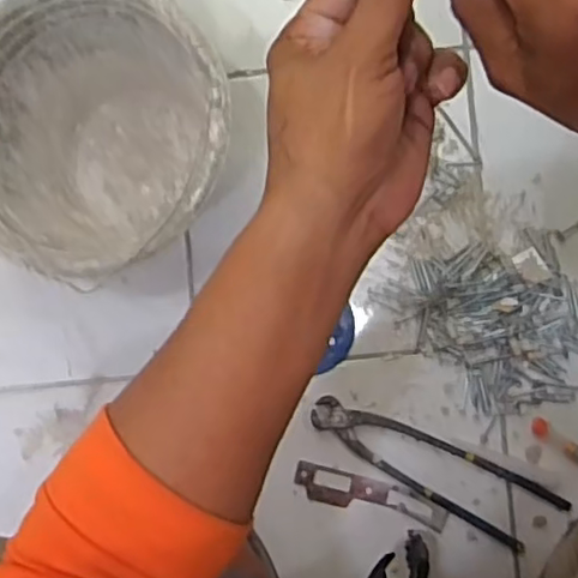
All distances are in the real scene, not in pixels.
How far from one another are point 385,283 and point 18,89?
1.252ft

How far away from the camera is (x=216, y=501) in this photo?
356mm

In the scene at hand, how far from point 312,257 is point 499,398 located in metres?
0.445

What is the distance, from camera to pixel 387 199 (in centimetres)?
33.1

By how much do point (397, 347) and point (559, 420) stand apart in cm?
17.1

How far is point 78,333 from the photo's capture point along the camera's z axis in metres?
0.776

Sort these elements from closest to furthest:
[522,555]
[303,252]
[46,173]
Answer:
[303,252] < [522,555] < [46,173]

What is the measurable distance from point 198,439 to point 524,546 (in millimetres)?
476

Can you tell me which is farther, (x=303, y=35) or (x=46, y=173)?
(x=46, y=173)

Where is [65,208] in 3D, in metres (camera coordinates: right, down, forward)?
(-0.216, -0.078, 0.755)

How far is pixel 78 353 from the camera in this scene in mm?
776

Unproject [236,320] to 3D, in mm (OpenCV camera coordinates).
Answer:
(-23, 14, 333)

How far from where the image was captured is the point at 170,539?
346mm

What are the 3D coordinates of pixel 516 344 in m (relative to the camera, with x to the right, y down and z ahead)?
(0.219, 0.054, 0.698)

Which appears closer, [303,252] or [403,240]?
[303,252]

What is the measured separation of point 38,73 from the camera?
720 mm

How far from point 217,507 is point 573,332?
1.528ft

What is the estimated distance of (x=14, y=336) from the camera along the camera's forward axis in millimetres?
793

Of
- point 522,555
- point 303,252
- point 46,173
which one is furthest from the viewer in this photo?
point 46,173

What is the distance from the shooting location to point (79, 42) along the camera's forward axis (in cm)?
71.5

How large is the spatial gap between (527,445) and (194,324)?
1.531 ft

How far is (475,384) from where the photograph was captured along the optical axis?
2.322 feet

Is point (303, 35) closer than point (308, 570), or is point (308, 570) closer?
point (303, 35)
